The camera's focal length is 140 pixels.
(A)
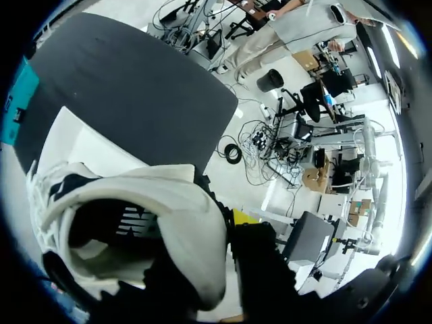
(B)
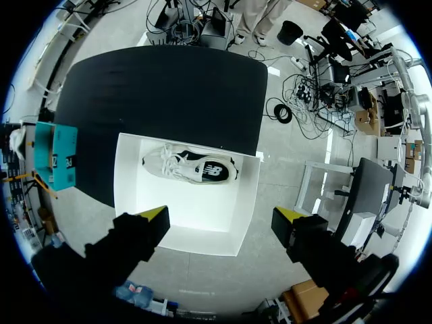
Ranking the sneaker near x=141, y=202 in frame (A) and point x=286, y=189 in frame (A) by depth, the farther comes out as point x=286, y=189 in frame (A).
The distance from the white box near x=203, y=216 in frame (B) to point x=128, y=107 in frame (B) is 491 millimeters.
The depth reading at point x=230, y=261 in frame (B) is 1343 millimeters.
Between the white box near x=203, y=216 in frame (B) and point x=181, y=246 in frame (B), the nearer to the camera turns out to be point x=181, y=246 in frame (B).
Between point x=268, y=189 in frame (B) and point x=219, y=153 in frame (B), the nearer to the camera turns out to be point x=219, y=153 in frame (B).
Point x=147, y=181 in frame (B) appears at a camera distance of 453 millimeters.
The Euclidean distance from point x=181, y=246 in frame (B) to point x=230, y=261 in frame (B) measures 1376 millimeters.
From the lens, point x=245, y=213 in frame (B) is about 377 millimeters away.
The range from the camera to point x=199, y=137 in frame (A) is 440 millimeters.
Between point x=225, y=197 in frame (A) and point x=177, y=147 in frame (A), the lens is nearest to point x=177, y=147 in frame (A).
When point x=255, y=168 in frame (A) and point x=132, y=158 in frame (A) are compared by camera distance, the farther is point x=255, y=168 in frame (A).
